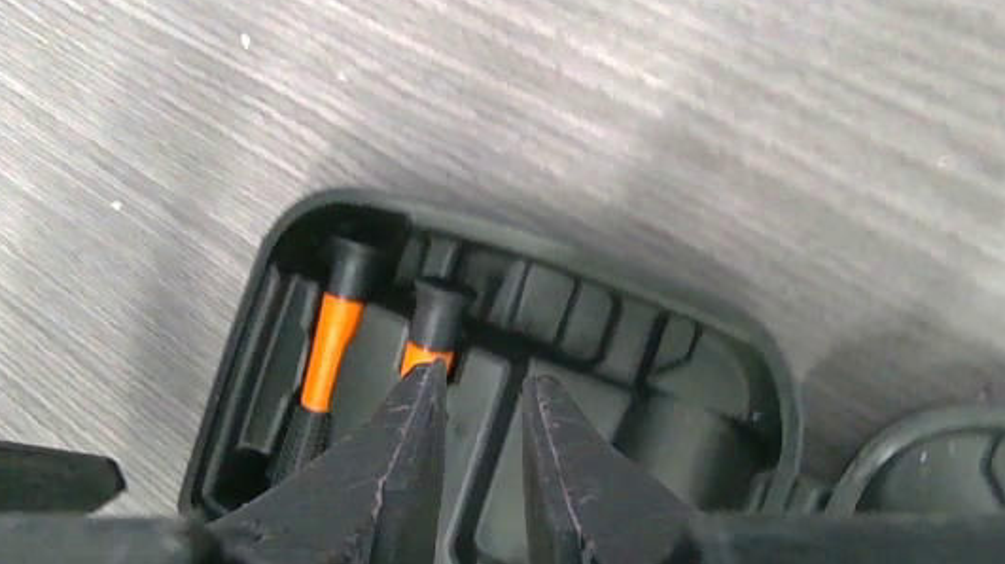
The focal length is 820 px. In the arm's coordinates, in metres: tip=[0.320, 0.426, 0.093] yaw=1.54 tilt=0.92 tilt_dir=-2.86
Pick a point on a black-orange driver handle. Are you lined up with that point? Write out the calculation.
Black-orange driver handle: at (443, 299)
Where the gripper would land if it went straight down: (580, 355)
Error right in the image ≈ -0.031 m
Error up in the image ≈ 0.014 m
Image right, in the arm's axes = (cos(yaw), sin(yaw)) = (cos(1.54), sin(1.54)) = (0.031, 1.000)
Image up, in the arm's axes = (-sin(yaw), cos(yaw)) = (-1.000, 0.031)
Move = error right × image right + error up × image up = -0.031 × (0.031, 1.000) + 0.014 × (-1.000, 0.031) = (-0.015, -0.031) m
Goal = tip + move = (0.320, 0.426) + (-0.015, -0.031) = (0.305, 0.395) m
Length of the move = √((-0.015)² + (-0.031)²) = 0.034 m
Lined up (within 0.02 m)? 0.034 ≥ 0.02, so no
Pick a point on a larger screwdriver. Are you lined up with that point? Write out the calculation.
Larger screwdriver: at (354, 267)
Where the gripper would land if it went straight down: (580, 355)
Error right in the image ≈ -0.056 m
Error up in the image ≈ 0.022 m
Image right, in the arm's axes = (cos(yaw), sin(yaw)) = (cos(1.54), sin(1.54)) = (0.031, 1.000)
Image up, in the arm's axes = (-sin(yaw), cos(yaw)) = (-1.000, 0.031)
Move = error right × image right + error up × image up = -0.056 × (0.031, 1.000) + 0.022 × (-1.000, 0.031) = (-0.024, -0.055) m
Goal = tip + move = (0.320, 0.426) + (-0.024, -0.055) = (0.296, 0.371) m
Length of the move = √((-0.024)² + (-0.055)²) = 0.060 m
Lined up (within 0.02 m)? 0.060 ≥ 0.02, so no
